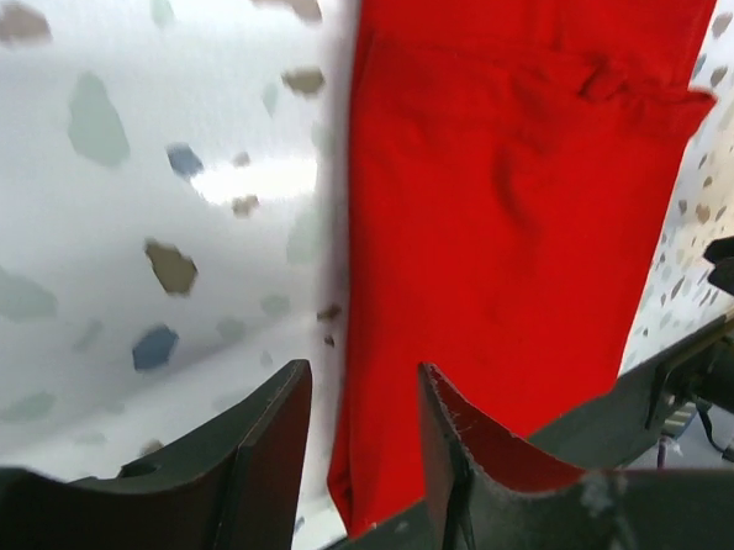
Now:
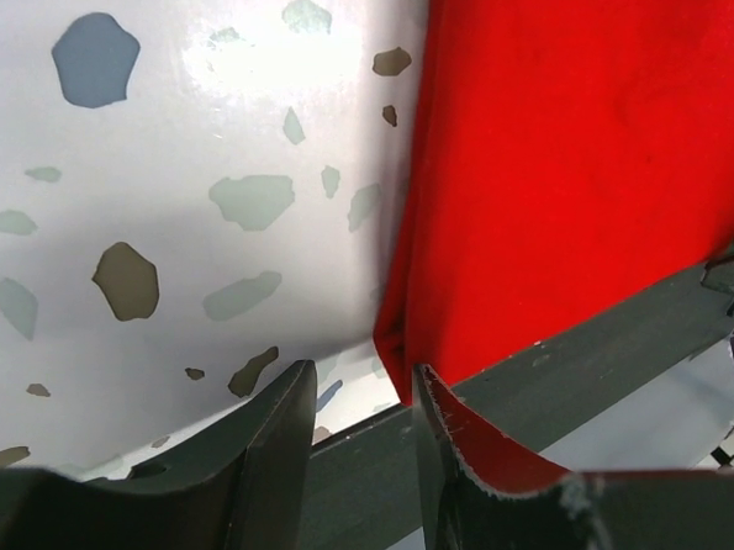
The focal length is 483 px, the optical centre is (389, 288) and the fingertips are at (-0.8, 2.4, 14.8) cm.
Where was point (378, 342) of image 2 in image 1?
[331, 487]
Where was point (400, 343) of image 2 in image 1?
[348, 487]
